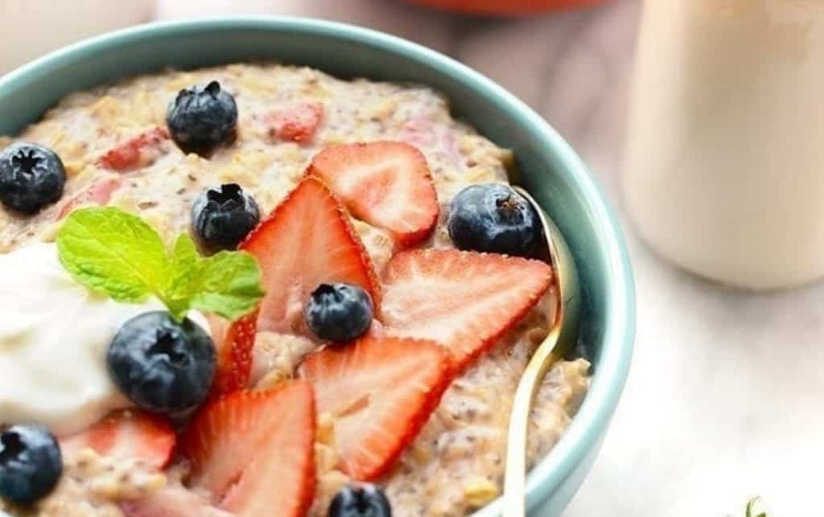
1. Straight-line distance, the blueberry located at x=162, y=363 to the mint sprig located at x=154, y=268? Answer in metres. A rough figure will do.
0.02m
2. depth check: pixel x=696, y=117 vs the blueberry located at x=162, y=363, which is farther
pixel x=696, y=117
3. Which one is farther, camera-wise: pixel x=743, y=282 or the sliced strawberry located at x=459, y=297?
pixel x=743, y=282
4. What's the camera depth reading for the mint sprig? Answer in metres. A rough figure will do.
0.34m
